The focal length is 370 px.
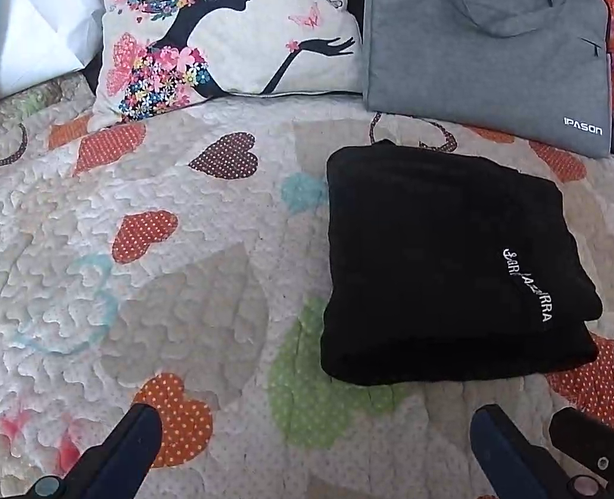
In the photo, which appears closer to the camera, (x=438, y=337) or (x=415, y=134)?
(x=438, y=337)

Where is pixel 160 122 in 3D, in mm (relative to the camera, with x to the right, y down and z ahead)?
(-178, -159, 406)

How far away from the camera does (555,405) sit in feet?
0.56

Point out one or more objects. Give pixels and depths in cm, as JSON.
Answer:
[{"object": "black pants", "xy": [444, 262], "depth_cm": 18.6}, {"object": "printed pillow", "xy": [224, 18], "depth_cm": 37.1}, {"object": "grey laptop bag", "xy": [486, 36], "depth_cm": 37.6}, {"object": "heart-patterned quilt", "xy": [81, 280], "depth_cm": 25.3}]

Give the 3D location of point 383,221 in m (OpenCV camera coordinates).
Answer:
(0.045, -0.017, 0.214)

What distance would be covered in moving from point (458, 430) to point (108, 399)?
0.20m

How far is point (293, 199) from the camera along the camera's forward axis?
0.32m

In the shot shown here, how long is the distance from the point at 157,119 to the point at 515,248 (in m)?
0.41

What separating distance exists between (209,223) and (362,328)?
179mm

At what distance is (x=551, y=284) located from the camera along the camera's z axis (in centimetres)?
18.3

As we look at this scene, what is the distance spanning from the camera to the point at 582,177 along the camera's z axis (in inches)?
14.30

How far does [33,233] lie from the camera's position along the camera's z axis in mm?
286

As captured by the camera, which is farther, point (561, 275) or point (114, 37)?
point (114, 37)

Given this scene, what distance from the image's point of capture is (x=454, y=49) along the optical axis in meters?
0.39

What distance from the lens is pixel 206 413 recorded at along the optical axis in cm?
18.1

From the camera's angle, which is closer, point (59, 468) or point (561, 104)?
point (59, 468)

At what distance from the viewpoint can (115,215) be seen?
1.004ft

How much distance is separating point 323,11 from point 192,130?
217 millimetres
